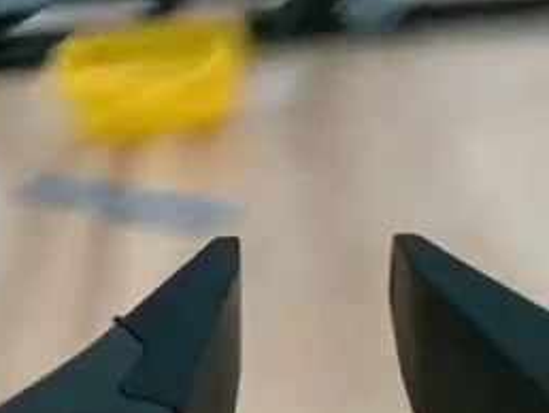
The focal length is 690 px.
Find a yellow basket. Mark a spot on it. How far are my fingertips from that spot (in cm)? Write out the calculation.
Where the fingertips would meet: pixel (315, 260), depth ~ 10.9 cm
Yellow basket: pixel (147, 77), depth ~ 55.3 cm
Ahead = object depth - fingertip depth = 55.3 - 10.9 = 44.4 cm
Right of the fingertips ~ -9.2 cm
Down from the fingertips ~ -7.2 cm
Total distance = sqrt(ahead**2 + right**2 + down**2) = sqrt(44.4**2 + (-9.2)**2 + (-7.2)**2) = 45.9 cm
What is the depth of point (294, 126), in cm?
54.2
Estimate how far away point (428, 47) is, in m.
0.642
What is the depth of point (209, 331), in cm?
7.2
